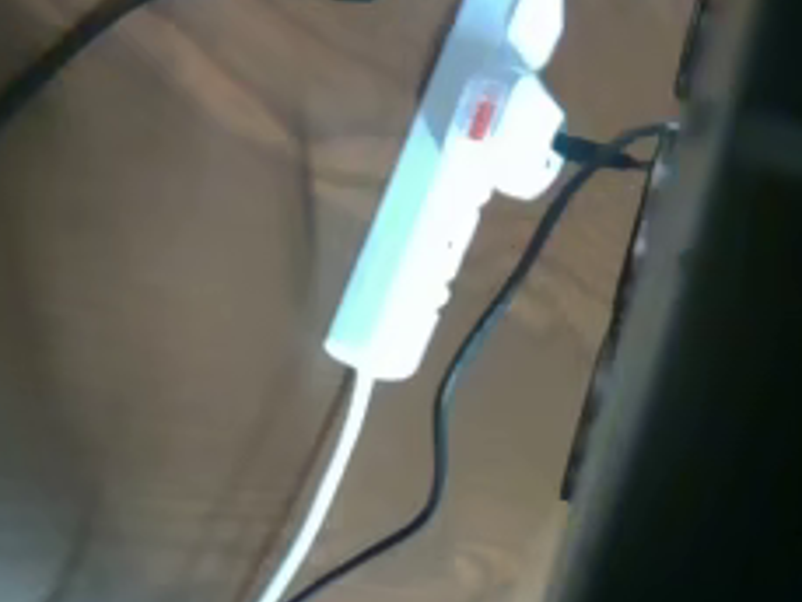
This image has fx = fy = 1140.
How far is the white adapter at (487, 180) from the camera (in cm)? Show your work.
Actual span ~ 6.2 cm
Endpoints: (405, 148), (532, 198)
Span in the image = sqrt((532 - 405)**2 + (198 - 148)**2) = 136 px
Depth = focal length * actual span / span in the image = 1140 * 6.2 / 136 = 52.0 cm
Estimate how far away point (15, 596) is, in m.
0.411
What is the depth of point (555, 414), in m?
0.867
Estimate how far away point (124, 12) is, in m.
0.346
